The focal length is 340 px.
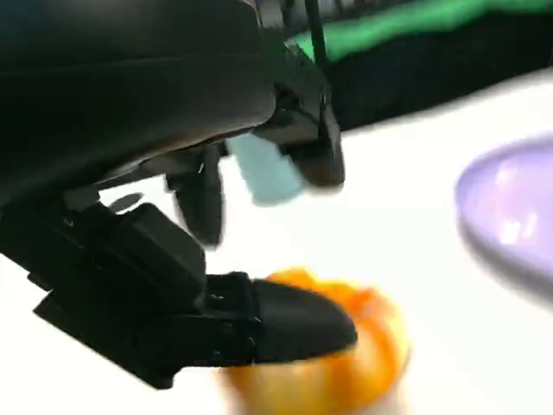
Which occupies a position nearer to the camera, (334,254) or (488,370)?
(488,370)

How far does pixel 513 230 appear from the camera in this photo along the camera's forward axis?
0.255 m

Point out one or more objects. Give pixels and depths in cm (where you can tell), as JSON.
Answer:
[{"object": "mug", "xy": [263, 169]}, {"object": "roll", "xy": [354, 376]}, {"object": "plate", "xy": [510, 217], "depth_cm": 26.8}]

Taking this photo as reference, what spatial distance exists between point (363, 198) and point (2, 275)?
1.468 ft

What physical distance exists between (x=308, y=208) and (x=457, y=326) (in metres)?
0.200

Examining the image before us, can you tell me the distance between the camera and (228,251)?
0.340 metres

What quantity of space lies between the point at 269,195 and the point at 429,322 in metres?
0.223

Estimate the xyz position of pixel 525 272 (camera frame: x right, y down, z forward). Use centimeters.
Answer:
(16.3, 4.3, 22.5)

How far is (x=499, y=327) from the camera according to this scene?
0.643 feet

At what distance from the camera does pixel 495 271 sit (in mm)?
232

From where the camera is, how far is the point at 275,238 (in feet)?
1.113

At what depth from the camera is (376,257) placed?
27.7 centimetres

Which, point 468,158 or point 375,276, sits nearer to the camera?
point 375,276

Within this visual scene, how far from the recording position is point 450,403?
167 millimetres

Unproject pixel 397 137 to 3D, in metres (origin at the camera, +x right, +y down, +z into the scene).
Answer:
(0.168, -0.103, 0.488)

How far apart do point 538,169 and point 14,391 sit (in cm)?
46.5

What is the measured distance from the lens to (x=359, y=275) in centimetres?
26.3
